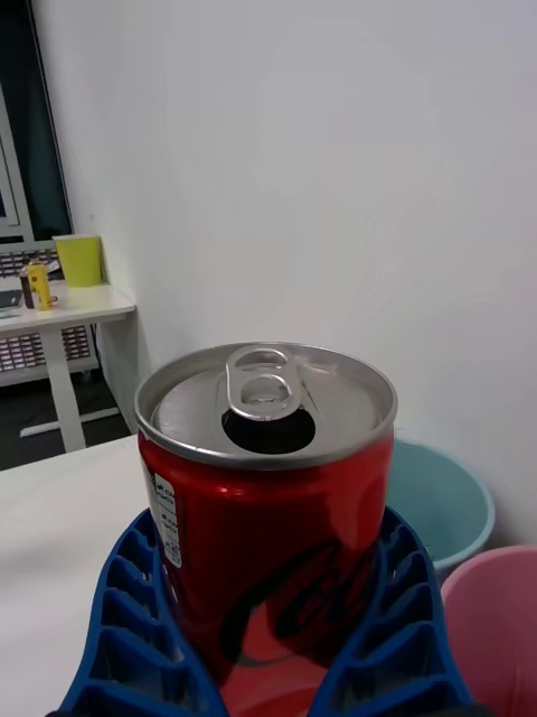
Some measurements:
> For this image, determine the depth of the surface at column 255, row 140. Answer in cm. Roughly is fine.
approx. 58 cm
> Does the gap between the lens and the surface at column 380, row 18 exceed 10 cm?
yes
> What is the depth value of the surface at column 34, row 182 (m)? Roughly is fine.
approx. 2.96 m
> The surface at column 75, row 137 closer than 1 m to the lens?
no
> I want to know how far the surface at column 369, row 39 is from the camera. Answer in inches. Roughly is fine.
approx. 15 in
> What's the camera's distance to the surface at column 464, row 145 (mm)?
approx. 310 mm
